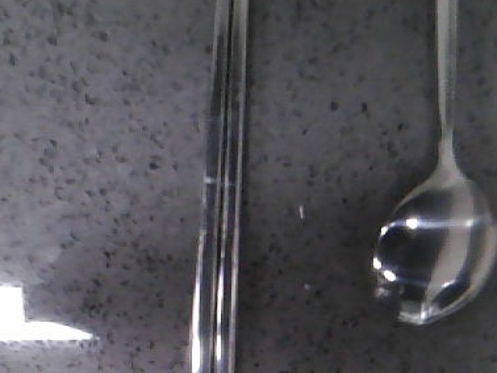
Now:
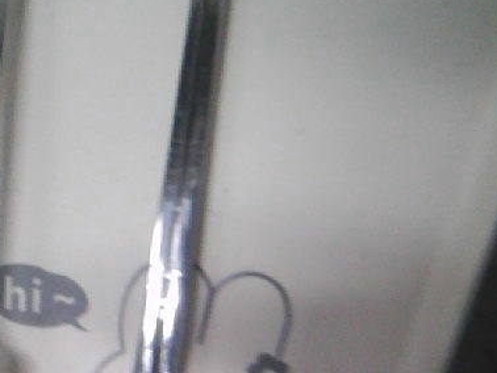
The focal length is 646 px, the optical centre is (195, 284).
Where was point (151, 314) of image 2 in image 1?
out of view
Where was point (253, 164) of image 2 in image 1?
out of view
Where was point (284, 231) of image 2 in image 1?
out of view
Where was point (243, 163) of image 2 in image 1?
out of view
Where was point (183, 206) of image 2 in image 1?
out of view
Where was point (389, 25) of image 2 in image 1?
out of view
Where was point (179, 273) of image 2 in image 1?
out of view
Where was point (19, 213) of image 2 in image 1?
out of view
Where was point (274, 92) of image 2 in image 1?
out of view
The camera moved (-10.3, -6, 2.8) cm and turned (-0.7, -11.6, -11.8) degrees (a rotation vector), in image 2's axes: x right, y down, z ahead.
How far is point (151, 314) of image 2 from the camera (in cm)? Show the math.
Same point in image 1: out of view, so can't triangulate
Depth by eye ≈ 18.3 cm
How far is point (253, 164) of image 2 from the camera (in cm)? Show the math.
Same point in image 1: out of view, so can't triangulate
Depth by eye ≈ 17.0 cm
